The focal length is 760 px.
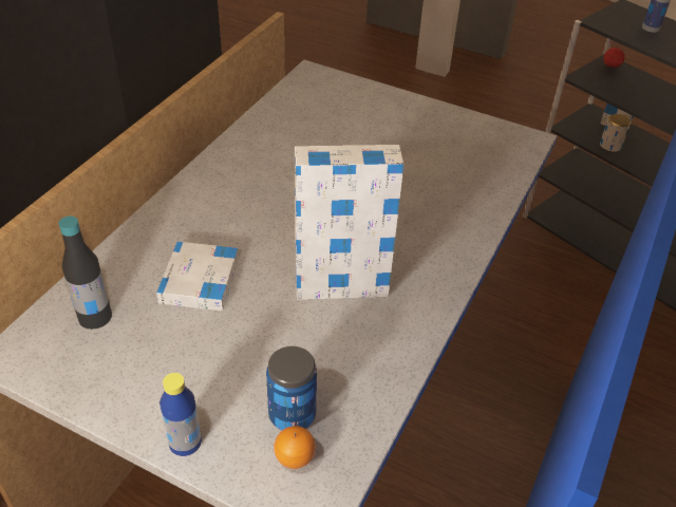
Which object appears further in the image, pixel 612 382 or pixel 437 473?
pixel 437 473

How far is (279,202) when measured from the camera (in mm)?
1634

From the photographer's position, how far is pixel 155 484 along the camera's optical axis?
2110 mm

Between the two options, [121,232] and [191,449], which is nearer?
[191,449]

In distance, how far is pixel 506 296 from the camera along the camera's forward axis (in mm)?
2672

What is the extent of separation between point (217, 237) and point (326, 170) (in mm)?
410

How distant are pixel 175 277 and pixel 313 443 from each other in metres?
0.45

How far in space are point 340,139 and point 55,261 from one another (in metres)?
0.70

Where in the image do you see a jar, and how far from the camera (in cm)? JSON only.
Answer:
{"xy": [292, 388], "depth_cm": 114.1}

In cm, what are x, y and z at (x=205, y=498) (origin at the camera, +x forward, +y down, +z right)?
(115.6, 37.2, -20.2)

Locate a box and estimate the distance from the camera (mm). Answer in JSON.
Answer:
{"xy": [198, 276], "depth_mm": 1425}

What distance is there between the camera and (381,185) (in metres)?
1.25

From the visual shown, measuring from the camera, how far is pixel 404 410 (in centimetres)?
126.2

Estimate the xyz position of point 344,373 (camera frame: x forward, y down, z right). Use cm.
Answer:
(131.3, 20.7, 1.2)

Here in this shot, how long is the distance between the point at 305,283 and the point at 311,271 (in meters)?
0.03

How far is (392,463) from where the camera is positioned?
85.95 inches

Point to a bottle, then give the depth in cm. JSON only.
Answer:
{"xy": [83, 278], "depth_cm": 127.6}

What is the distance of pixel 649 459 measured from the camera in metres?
2.22

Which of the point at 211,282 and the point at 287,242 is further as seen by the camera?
the point at 287,242

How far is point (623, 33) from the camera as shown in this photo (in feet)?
7.76
